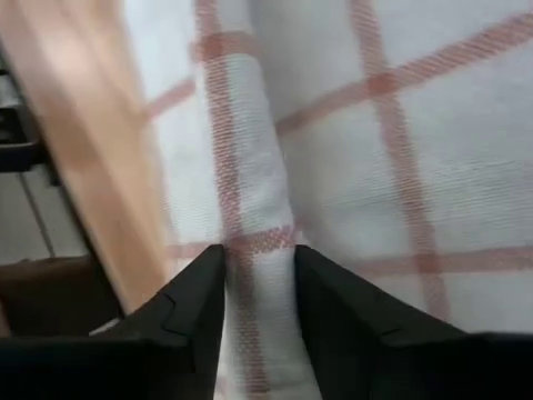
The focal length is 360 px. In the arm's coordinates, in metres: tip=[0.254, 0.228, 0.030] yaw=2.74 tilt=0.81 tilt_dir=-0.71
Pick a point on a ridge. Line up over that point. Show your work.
Ridge: pixel (258, 277)
Going straight down, the gripper lands at: (264, 262)
Gap right in the picture ≈ 0.003 m
Gap up in the picture ≈ -0.002 m
Picture right, in the arm's axes = (cos(yaw), sin(yaw)) = (cos(2.74), sin(2.74)) = (-0.920, 0.391)
Picture up, in the arm's axes = (-sin(yaw), cos(yaw)) = (-0.391, -0.920)
Move = gap right * picture right + gap up * picture up = 0.003 * (-0.920, 0.391) + (-0.002) * (-0.391, -0.920) = (-0.002, 0.003) m
New position = tip + move = (0.254, 0.228) + (-0.002, 0.003) = (0.252, 0.231) m
Length of the move = sqrt((-0.002)^2 + 0.003^2) = 0.004 m
Lined up before moving (within 0.02 m)? 0.004 < 0.02, so yes
